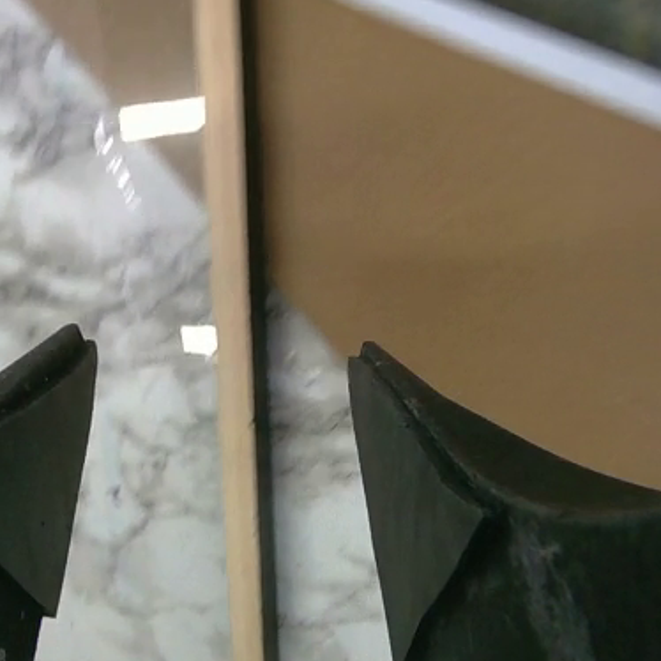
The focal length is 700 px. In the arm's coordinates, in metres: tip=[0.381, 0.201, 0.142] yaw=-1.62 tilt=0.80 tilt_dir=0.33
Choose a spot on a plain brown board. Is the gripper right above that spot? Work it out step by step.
Plain brown board: pixel (580, 273)
Spot straight below the gripper: (348, 277)
Gap right in the image ~ 0.080 m
Gap up in the image ~ 0.004 m
Image right, in the arm's axes = (cos(yaw), sin(yaw)) = (cos(-1.62), sin(-1.62)) = (-0.049, -0.999)
Image up, in the arm's axes = (-sin(yaw), cos(yaw)) = (0.999, -0.049)
Move = gap right * image right + gap up * image up = 0.080 * (-0.049, -0.999) + 0.004 * (0.999, -0.049) = (0.000, -0.080) m
Goal = tip + move = (0.381, 0.201) + (0.000, -0.080) = (0.381, 0.121) m
Length of the move = sqrt(0.000**2 + (-0.080)**2) = 0.080 m
Lined up (within 0.02 m)? 0.080 >= 0.02, so no
